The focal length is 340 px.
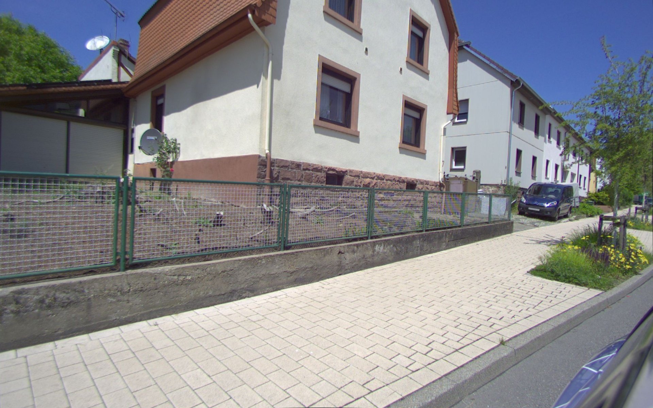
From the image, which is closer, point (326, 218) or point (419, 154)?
point (326, 218)

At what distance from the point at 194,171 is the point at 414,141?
787 cm

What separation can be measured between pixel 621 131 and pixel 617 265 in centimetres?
384

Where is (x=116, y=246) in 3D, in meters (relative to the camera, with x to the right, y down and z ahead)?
(-2.28, 0.49, 3.74)

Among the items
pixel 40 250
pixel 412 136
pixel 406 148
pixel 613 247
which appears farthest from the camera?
pixel 412 136

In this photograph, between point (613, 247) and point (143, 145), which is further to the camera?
point (143, 145)

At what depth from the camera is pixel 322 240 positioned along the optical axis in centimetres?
525

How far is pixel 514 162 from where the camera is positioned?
19.6 meters

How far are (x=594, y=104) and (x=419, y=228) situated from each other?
5918 millimetres

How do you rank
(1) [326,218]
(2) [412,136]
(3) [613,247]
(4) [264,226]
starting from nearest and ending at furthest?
(4) [264,226]
(1) [326,218]
(3) [613,247]
(2) [412,136]

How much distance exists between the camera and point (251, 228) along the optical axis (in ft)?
17.0

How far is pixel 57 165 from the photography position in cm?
1280

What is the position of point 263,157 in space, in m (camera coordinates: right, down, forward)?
(-1.29, -0.91, 7.41)

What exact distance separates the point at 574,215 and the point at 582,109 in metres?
15.1

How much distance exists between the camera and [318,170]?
8655 mm

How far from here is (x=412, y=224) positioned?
7.60 meters

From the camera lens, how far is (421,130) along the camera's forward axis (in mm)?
12424

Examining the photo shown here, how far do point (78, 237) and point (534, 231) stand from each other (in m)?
13.6

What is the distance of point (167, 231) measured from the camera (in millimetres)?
4438

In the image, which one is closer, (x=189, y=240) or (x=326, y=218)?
(x=189, y=240)

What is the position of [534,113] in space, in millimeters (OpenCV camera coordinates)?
(14042, -5491, 22281)

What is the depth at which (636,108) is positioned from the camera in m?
8.08

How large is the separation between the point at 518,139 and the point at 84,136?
22.2 m
